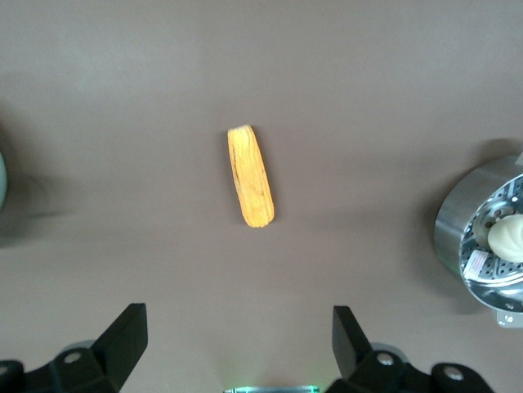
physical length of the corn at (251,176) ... 15.2 centimeters.
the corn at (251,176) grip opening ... 4.8 centimeters.
